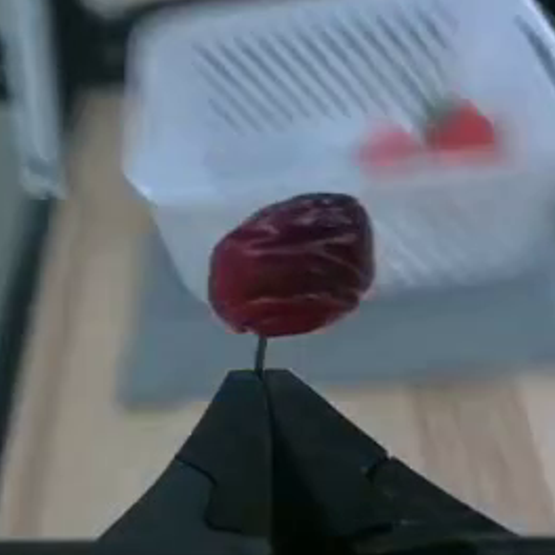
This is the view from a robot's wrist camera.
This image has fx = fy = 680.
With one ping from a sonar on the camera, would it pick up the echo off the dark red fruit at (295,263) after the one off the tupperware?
no

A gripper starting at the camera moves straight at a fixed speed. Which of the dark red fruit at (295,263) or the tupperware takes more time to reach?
the tupperware

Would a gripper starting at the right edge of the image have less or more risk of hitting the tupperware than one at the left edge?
more

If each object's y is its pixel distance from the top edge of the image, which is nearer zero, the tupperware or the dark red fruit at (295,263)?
the tupperware

